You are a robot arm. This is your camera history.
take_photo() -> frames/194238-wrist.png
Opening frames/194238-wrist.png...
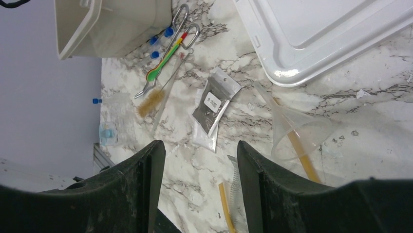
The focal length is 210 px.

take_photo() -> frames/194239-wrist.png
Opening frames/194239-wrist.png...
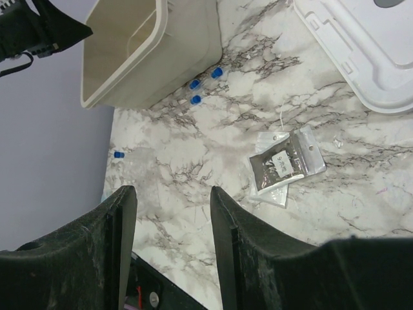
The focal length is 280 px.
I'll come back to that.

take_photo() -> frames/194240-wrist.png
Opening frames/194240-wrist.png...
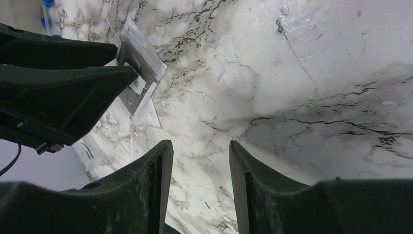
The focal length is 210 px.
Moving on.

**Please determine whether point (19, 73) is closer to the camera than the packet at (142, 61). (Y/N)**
Y

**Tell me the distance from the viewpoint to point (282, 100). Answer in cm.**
12.1

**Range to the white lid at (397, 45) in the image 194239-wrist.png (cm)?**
28.1

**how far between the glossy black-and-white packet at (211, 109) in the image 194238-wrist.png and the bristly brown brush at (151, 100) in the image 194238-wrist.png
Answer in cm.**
17.6

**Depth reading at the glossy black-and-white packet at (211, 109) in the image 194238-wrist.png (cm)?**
31.6

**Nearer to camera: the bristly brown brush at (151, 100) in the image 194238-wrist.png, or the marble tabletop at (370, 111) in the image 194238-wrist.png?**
marble tabletop

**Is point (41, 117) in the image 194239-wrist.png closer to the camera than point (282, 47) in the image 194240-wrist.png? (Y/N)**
N

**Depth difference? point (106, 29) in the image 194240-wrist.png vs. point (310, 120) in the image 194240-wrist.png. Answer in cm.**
10.7

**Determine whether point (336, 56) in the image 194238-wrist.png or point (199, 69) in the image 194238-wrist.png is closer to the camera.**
point (336, 56) in the image 194238-wrist.png

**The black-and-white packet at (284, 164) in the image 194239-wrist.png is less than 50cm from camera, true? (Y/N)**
Y

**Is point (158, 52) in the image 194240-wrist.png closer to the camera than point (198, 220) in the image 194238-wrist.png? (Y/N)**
Y

